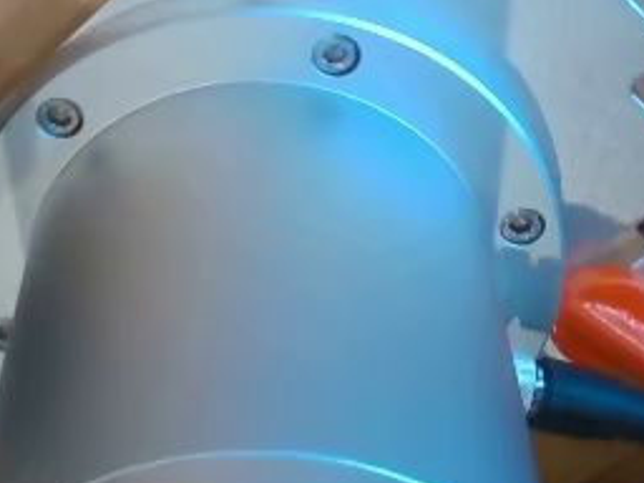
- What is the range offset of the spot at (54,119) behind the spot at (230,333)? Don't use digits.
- Three inches
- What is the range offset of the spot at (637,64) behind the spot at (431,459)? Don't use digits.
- Four inches
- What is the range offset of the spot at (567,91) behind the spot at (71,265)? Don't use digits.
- Two inches
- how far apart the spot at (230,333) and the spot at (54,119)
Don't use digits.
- Four inches
